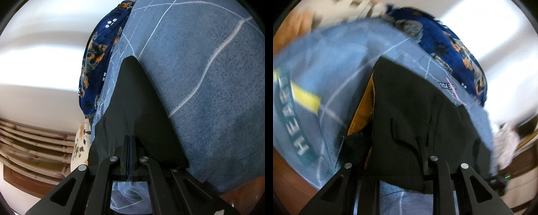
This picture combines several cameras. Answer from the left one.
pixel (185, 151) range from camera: 6.3 centimetres
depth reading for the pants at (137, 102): 11.6 centimetres
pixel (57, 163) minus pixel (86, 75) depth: 39.6 centimetres
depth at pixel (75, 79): 66.2 centimetres
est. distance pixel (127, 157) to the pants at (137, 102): 6.1 centimetres
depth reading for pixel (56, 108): 83.6 centimetres
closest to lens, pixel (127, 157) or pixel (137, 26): Pixel (127, 157)
